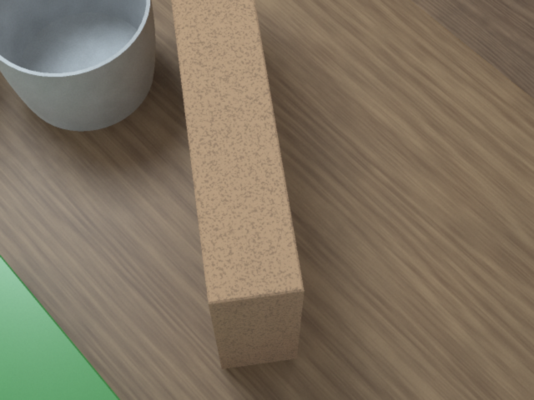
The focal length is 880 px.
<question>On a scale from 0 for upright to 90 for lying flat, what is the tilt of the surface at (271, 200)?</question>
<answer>90 deg</answer>
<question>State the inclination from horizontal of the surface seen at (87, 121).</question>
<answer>81 deg</answer>
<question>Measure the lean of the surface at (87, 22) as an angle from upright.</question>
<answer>90 deg</answer>
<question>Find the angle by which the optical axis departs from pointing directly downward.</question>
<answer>25 deg</answer>
